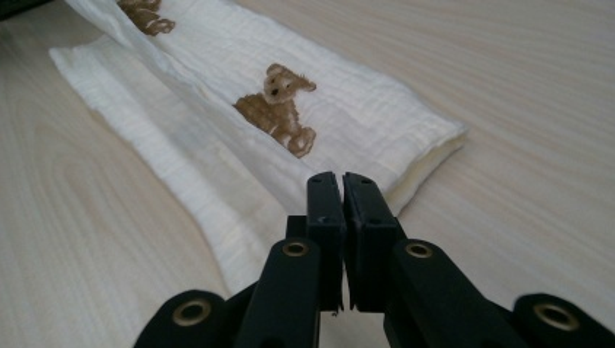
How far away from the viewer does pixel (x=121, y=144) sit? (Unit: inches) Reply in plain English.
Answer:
Pixel (x=121, y=144) appears at a camera distance of 7.8 inches.
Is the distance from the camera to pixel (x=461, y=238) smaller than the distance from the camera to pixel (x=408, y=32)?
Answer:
yes
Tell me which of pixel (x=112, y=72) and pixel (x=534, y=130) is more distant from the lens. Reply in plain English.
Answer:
Depth comparison of pixel (x=112, y=72) and pixel (x=534, y=130): the farther is pixel (x=112, y=72).
